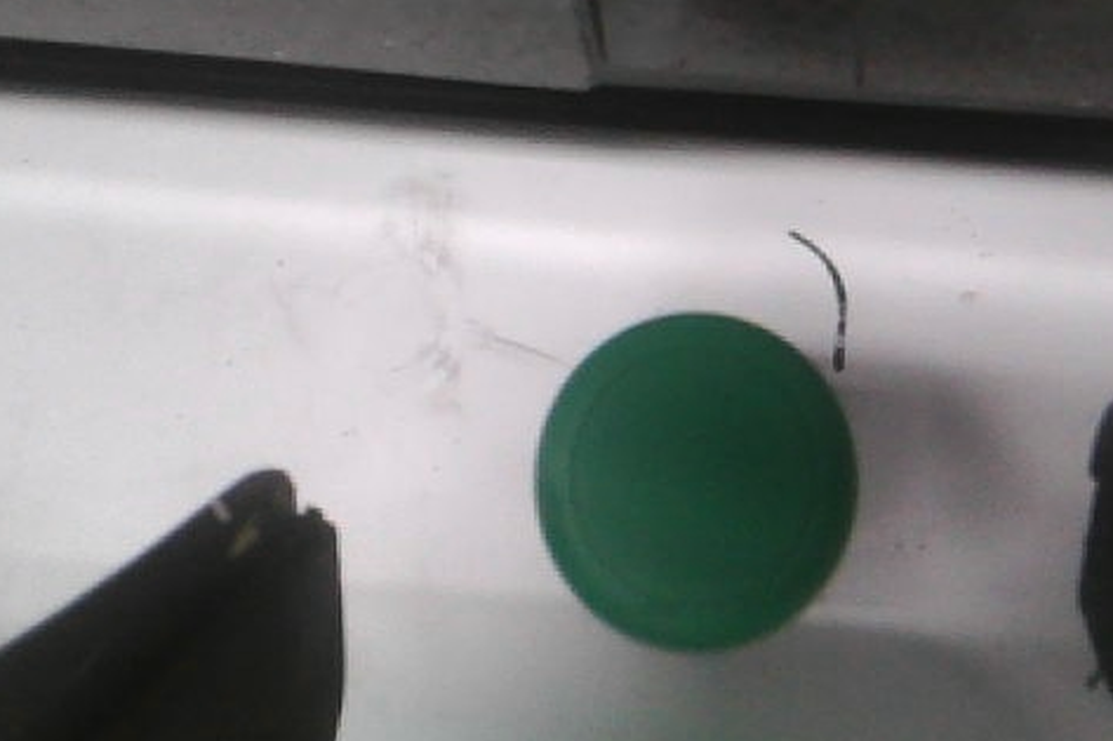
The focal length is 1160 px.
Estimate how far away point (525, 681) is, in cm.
19.2
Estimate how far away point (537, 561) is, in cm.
20.0
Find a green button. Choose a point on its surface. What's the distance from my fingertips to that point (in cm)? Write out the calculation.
Where the fingertips would meet: at (709, 547), depth ≈ 11.7 cm
Green button: at (695, 469), depth ≈ 13.5 cm
Forward = object depth - fingertip depth = 13.5 - 11.7 = 1.8 cm
Right of the fingertips ≈ -0.1 cm
Down from the fingertips ≈ -0.4 cm
Total distance = sqrt(forward^2 + right^2 + down^2) = sqrt(1.8^2 + (-0.1)^2 + (-0.4)^2) = 1.8 cm
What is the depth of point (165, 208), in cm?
22.1
